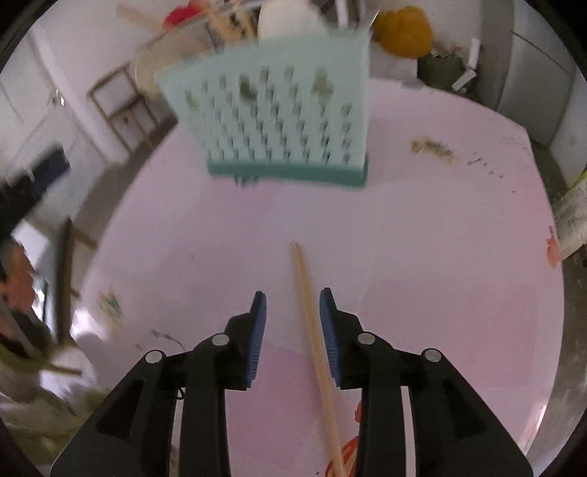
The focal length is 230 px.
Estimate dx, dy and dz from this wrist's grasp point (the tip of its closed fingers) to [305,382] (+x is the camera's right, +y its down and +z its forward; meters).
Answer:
(0.009, 0.061, 0.006)

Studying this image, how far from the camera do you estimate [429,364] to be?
0.060 meters

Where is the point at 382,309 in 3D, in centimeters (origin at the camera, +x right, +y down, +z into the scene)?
(6.7, 4.9, 15.0)

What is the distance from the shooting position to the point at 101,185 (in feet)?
4.186

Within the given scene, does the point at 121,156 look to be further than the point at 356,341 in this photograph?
Yes

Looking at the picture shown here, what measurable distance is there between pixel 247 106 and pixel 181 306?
178mm

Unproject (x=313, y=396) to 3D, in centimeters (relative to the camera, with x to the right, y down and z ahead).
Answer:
(1.6, 10.6, 12.9)

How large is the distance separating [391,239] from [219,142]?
182mm

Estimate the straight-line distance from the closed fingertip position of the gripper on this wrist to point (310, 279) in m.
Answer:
0.045

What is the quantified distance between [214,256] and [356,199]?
14.0 centimetres

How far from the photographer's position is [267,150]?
0.194 m

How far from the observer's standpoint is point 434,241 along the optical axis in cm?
16.5

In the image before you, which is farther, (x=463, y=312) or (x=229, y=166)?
(x=229, y=166)

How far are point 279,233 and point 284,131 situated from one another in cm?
8.7

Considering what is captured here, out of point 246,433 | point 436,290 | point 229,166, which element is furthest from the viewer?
point 229,166

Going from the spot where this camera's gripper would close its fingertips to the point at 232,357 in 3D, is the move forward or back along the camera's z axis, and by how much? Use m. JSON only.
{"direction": "back", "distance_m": 0.057}

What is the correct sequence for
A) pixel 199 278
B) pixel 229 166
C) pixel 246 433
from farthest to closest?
pixel 229 166 > pixel 199 278 > pixel 246 433

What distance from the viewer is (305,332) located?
0.153 metres

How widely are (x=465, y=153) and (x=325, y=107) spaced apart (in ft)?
0.685

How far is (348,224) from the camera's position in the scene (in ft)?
0.618

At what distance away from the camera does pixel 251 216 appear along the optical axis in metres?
0.211

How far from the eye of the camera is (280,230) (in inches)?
7.78

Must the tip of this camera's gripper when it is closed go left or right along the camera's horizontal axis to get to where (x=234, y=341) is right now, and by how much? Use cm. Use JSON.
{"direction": "left", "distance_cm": 2.2}

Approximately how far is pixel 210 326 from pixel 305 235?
11.0 centimetres

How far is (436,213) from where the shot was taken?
0.177 m

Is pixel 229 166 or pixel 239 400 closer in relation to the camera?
pixel 239 400

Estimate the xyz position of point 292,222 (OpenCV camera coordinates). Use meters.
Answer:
(0.002, -0.018, 0.200)
